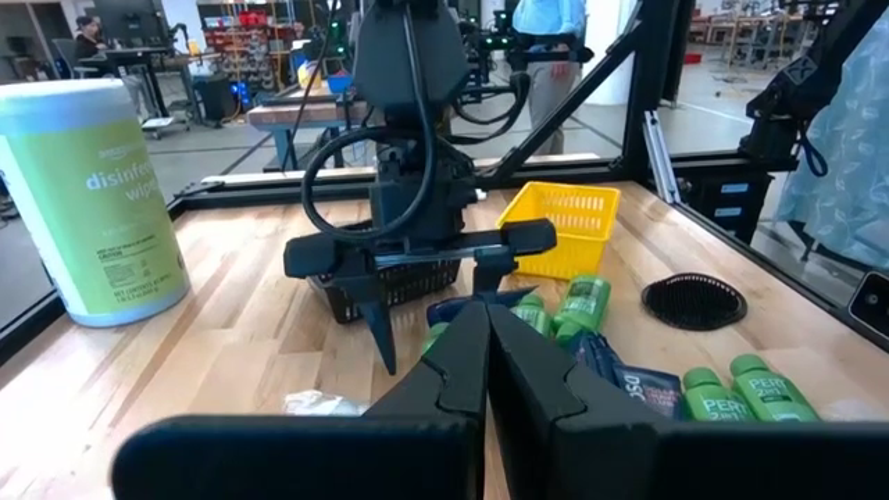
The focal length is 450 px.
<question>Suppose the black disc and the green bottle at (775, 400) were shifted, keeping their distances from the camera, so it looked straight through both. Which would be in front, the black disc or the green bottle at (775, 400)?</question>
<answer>the green bottle</answer>
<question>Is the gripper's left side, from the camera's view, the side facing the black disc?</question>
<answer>no</answer>
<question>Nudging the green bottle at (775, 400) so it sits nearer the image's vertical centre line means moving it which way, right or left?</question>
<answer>left</answer>
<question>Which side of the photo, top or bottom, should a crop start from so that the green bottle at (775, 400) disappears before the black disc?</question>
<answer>bottom</answer>
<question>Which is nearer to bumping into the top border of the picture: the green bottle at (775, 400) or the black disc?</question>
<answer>the black disc</answer>
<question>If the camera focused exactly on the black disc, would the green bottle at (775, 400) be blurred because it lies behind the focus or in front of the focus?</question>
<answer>in front of the focus</answer>
